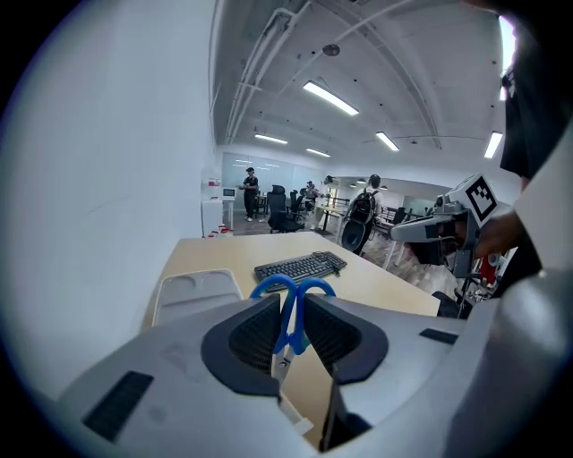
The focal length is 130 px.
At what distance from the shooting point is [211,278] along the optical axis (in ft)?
1.064

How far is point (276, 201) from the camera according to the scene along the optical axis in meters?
2.481

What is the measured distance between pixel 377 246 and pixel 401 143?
3.612m

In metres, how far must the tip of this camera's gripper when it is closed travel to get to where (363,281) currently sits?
0.555

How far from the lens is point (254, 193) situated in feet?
12.938

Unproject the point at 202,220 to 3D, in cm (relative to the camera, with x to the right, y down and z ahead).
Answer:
(-117.4, -10.5, 165.4)

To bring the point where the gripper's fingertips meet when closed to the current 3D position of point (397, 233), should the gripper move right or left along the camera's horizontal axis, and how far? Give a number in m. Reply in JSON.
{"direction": "right", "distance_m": 0.165}

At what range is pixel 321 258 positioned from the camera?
0.646m

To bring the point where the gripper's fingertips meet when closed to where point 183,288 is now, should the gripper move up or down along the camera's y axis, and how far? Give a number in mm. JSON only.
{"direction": "down", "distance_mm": 95}

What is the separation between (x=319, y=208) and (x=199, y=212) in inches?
123.48

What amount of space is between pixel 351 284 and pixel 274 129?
18.515 ft

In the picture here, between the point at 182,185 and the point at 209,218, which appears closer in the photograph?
the point at 182,185

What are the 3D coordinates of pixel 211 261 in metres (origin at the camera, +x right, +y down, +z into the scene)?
(-0.340, 0.147, 0.537)

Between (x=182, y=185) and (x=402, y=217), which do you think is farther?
(x=402, y=217)

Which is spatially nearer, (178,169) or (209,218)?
(178,169)

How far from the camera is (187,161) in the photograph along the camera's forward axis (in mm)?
796

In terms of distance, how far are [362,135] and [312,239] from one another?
5.149 m

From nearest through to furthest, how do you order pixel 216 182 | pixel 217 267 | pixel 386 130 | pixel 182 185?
pixel 217 267, pixel 182 185, pixel 216 182, pixel 386 130

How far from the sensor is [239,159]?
4.621 meters

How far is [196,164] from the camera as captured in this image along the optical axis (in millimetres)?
1159

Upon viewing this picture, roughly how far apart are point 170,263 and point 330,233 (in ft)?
11.983

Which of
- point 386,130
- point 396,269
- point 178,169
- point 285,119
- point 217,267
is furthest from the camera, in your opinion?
point 285,119

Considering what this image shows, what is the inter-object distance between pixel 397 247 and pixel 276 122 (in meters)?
5.635

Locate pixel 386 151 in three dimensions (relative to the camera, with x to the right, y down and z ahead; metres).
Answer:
(3.498, -2.775, 3.888)

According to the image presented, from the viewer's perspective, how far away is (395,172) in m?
3.820

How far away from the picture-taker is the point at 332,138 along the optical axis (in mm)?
4784

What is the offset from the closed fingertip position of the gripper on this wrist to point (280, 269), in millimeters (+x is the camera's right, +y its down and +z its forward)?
(-43, 113, 415)
